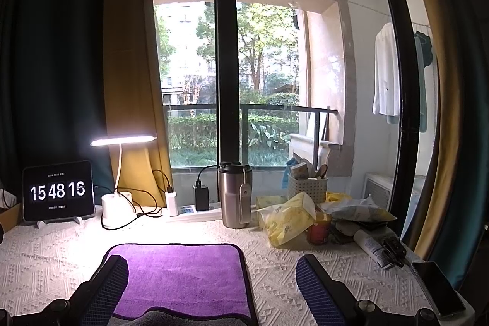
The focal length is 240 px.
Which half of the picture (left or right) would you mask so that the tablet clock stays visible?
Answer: right
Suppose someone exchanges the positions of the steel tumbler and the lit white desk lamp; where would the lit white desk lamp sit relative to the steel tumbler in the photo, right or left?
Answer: right
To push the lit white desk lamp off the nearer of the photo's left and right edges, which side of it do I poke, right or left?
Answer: right
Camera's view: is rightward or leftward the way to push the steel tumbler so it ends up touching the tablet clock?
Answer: leftward
